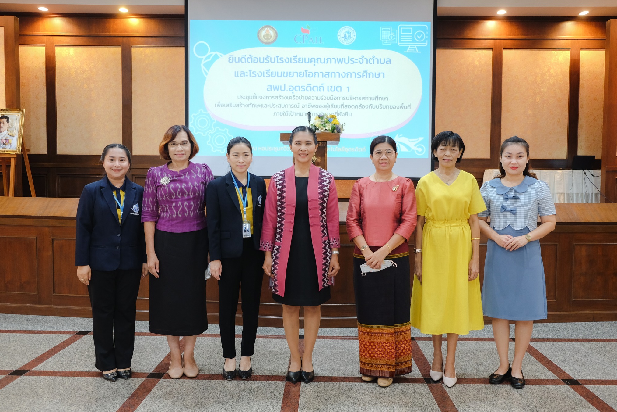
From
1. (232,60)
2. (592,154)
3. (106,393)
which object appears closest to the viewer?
(106,393)

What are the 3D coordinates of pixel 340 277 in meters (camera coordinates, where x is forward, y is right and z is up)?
(3.46, 0.27, -0.60)

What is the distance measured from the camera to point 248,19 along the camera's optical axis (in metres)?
5.32

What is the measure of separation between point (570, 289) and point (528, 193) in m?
1.77

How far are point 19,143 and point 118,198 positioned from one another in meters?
3.50

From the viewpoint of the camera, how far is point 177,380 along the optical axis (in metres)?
2.50

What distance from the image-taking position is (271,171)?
548 cm

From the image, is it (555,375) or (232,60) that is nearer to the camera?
(555,375)

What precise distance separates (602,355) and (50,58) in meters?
7.58

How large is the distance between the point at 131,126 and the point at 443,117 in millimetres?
4762

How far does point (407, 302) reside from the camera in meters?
2.41

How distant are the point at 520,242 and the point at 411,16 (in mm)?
3973

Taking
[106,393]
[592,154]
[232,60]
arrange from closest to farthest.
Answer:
[106,393] < [232,60] < [592,154]

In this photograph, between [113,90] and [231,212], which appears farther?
[113,90]

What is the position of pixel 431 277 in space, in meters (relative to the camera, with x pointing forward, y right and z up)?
(2.39, 0.72, -0.42)

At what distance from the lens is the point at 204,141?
5.45m

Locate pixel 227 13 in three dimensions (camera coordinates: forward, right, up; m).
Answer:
(5.31, -1.04, 2.48)

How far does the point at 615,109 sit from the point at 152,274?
6113 millimetres

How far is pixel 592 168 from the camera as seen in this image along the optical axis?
6.14m

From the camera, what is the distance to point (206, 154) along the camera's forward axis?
5.48m

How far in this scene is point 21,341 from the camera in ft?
10.3

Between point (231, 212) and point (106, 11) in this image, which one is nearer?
point (231, 212)

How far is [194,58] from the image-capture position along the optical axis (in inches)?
211
